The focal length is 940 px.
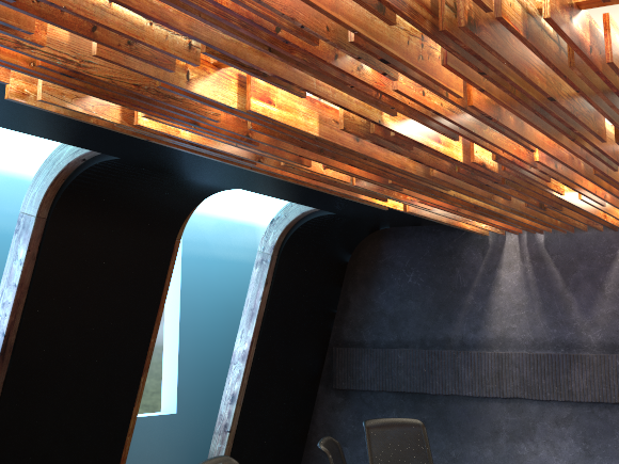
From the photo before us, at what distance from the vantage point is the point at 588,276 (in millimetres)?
9662

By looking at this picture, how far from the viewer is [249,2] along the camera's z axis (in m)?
3.05

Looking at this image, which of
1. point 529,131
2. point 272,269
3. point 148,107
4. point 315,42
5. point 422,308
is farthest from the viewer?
point 422,308

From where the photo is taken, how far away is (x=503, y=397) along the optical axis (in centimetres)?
994

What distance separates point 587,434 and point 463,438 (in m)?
1.24

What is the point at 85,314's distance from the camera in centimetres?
727

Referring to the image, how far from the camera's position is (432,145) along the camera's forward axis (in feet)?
17.8

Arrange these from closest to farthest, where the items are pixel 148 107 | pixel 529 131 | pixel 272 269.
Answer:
pixel 148 107 → pixel 529 131 → pixel 272 269

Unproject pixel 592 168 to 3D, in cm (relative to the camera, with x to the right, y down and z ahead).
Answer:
(185, -43, 628)

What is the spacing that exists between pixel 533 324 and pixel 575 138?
496cm

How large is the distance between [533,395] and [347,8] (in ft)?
23.9

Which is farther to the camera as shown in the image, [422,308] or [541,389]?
[422,308]

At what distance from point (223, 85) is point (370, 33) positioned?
1.20 meters

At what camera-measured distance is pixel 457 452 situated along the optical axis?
1014cm

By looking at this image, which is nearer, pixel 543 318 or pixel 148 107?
pixel 148 107

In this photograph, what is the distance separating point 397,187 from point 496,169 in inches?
35.2

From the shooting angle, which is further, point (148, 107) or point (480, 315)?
point (480, 315)

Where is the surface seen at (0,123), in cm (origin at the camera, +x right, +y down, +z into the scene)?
(-181, -63, 534)

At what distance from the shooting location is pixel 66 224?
6.86 metres

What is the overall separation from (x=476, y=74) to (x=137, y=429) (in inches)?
254

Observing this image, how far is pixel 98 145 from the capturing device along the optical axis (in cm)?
599

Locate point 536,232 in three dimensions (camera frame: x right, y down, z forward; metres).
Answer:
(2.24, -0.02, 9.58)

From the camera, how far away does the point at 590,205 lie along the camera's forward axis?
769 centimetres
